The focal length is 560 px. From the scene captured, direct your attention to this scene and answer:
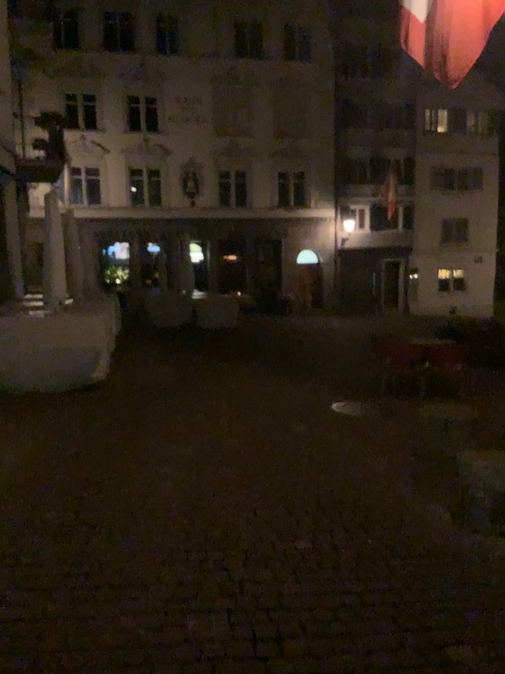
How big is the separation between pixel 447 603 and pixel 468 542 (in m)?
0.65

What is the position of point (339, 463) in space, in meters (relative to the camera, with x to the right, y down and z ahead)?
(0.70, 1.07, 4.53)

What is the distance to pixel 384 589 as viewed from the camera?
2.70 m

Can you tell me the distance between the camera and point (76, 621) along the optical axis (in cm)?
239

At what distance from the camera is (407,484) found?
13.5 ft

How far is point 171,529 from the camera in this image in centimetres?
325

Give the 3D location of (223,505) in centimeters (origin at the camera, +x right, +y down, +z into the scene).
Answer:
(-18, 113, 362)

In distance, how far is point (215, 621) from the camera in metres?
2.41

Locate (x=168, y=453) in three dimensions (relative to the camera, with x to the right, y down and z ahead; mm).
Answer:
(-678, 1005, 4609)

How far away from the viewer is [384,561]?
298cm

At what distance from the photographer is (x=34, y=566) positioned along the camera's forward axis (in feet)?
9.23

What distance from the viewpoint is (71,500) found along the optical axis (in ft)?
11.8

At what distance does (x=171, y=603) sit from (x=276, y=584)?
0.51 m

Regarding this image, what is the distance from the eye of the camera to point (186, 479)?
405 cm
